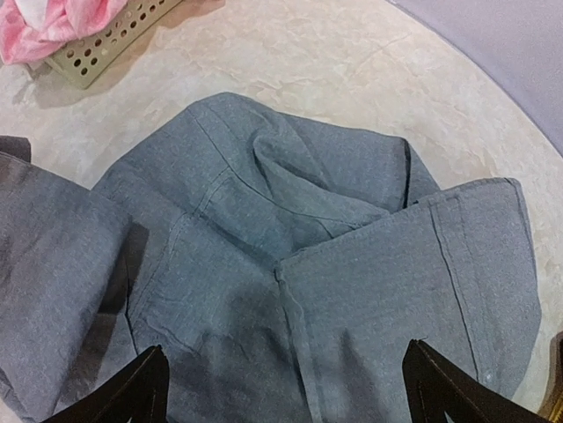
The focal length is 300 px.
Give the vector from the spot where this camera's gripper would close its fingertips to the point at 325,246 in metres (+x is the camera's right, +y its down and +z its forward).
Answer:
(0.025, -0.030, 0.094)

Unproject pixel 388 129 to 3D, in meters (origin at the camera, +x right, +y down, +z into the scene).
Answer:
(0.096, -0.074, 0.256)

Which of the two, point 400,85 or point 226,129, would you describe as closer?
point 226,129

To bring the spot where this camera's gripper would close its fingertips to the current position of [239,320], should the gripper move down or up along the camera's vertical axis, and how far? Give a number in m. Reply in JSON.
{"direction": "down", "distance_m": 0.025}

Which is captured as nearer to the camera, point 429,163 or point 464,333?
point 464,333

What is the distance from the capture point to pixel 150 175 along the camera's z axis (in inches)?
9.14

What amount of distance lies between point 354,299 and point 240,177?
0.12 m

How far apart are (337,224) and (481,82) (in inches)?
10.50

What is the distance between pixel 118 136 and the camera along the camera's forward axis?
25.0 cm

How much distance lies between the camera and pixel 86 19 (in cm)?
17.6

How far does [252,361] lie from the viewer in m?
0.20

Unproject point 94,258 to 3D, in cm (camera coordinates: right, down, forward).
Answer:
(-10.9, 2.8, 14.9)

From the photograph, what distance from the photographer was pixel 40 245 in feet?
0.44

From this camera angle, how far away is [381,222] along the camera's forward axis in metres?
0.20

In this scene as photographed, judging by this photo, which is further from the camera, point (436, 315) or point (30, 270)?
point (436, 315)

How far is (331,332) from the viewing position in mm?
175

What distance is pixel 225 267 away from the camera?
0.20 metres

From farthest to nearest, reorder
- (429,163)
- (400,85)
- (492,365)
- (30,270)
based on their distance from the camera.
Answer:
1. (400,85)
2. (429,163)
3. (492,365)
4. (30,270)

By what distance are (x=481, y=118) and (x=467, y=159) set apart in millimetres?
62

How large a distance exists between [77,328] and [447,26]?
47.1 centimetres

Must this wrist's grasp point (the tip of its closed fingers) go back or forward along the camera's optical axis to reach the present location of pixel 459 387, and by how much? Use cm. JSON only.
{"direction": "back", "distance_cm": 3.4}

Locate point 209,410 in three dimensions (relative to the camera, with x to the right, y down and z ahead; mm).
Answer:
(-53, 145, 181)

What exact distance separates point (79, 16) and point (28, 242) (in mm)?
179

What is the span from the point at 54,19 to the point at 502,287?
0.43 meters

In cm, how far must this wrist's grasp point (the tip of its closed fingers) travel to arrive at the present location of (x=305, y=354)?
8.1

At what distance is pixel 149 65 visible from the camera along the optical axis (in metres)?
0.27

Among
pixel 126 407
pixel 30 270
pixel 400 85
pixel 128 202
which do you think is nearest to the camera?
pixel 126 407
